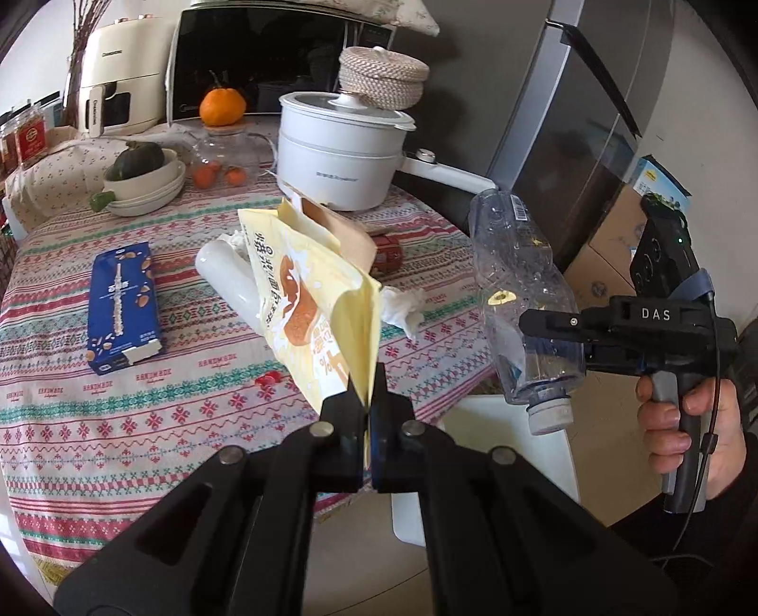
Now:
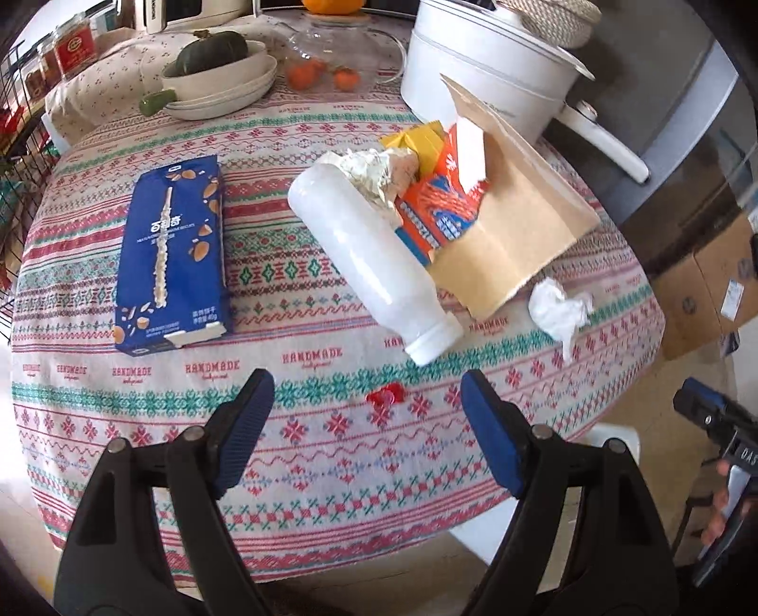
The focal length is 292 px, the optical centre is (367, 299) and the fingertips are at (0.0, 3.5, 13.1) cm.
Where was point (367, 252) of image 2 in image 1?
[246, 291]
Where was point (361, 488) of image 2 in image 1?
[259, 444]
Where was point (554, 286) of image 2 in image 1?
[391, 290]
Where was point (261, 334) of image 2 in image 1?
[184, 351]
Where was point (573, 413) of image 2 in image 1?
[438, 380]
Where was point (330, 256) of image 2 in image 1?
[226, 300]
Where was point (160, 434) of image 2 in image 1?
[118, 424]
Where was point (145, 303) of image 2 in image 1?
[108, 334]
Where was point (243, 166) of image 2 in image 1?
[166, 249]
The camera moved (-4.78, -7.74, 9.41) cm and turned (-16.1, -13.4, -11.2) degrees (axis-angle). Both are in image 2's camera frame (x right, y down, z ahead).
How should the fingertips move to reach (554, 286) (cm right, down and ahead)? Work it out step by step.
Match in image 1: (391, 290)
Lens distortion: too large to triangulate
Depth ≈ 20.8 cm
Right of the camera ≈ 15.8 cm
Down from the camera ≈ -1.0 cm
Offset = (right, down, depth) - fingertips = (15.8, -1.0, 20.8) - (0.0, 3.5, 13.1) = (15.8, -4.5, 7.7) cm
If I closed now, would that point be between the fingertips? no
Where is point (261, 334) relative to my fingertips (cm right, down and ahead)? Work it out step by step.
Match in image 1: (184, 351)
Lens distortion: significant, but it mostly cancels in the depth
Without the rotation = (184, 351) rotated by (16.1, 13.4, 11.2) degrees = (269, 241)
Disparity in y = 241 - 334 = -93 px
Pixels from centre = 241 - 299 = -58 px
Depth = (focal length × move down - pixels from centre × move ahead) / disparity = (292 × (-7.74) - (-58) × 9.41) / (-93) = (-2260.08 - (-545.78)) / (-93) = -1714.3 / (-93) = 18.4 cm
Right of the camera ≈ -7.0 cm
Down from the camera ≈ 2.3 cm
Offset = (right, down, depth) - fingertips = (-7.0, 2.3, 18.4) - (0.0, 3.5, 13.1) = (-7.0, -1.2, 5.3) cm
If I closed now, would that point be between the fingertips? no
